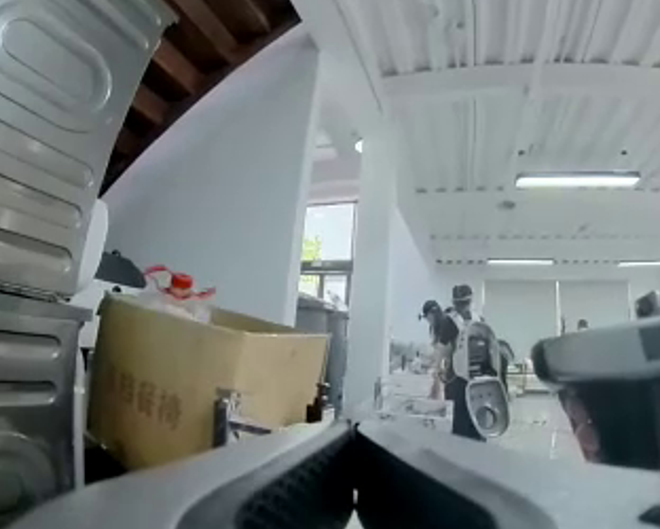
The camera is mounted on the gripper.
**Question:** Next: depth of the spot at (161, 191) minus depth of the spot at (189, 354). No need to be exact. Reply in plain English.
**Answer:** From the viewpoint, the spot at (161, 191) is farther than the spot at (189, 354) by approximately 3 feet.

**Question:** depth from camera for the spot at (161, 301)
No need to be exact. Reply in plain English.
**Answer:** The picture puts the spot at (161, 301) at a depth of 3 feet.

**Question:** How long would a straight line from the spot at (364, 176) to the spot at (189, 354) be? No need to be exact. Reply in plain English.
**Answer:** Between the spot at (364, 176) and the spot at (189, 354), the distance is 6 feet.

